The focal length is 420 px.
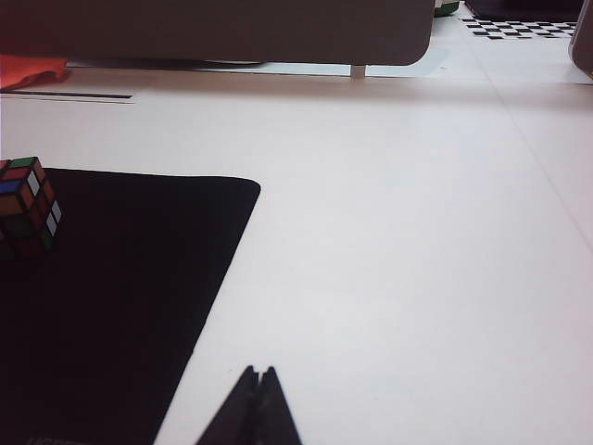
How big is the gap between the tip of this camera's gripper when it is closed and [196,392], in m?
0.157

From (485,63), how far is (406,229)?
20.37 inches

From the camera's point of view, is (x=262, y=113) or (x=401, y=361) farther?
(x=262, y=113)

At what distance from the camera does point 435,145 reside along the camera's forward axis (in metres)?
0.475

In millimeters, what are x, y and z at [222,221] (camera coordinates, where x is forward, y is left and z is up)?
(359, 67, 0)

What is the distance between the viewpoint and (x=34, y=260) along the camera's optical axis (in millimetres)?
321

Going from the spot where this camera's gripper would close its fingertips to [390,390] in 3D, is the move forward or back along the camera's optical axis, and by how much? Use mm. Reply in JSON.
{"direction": "forward", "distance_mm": 136}

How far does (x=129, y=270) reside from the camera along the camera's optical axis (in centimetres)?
31.0

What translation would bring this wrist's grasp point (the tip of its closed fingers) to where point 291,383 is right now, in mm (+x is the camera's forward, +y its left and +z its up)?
(141, -3, -54)

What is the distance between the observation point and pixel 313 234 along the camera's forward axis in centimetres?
34.6

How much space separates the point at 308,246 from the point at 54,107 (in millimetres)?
464

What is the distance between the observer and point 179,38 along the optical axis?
66.8 centimetres

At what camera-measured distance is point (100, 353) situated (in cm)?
25.1

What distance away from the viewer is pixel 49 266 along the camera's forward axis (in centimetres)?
31.4

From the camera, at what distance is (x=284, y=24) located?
63.0 centimetres

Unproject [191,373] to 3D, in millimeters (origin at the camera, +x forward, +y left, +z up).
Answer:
(242, 63, -87)

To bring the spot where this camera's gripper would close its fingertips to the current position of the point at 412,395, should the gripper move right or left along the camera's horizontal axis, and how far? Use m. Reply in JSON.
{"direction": "right", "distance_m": 0.069}

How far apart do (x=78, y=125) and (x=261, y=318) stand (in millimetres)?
407

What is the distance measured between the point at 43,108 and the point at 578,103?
730 mm

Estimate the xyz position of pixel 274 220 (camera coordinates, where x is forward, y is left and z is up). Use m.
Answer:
(0.363, 0.023, 0.001)

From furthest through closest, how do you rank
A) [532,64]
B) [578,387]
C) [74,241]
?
1. [532,64]
2. [74,241]
3. [578,387]

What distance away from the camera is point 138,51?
2.272ft

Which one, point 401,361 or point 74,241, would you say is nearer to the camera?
point 401,361

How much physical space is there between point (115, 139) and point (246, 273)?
293 mm

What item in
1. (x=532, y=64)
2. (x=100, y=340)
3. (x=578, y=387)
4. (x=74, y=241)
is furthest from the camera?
(x=532, y=64)

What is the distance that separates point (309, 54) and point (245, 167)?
0.986 ft

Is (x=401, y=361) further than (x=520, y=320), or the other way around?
(x=520, y=320)
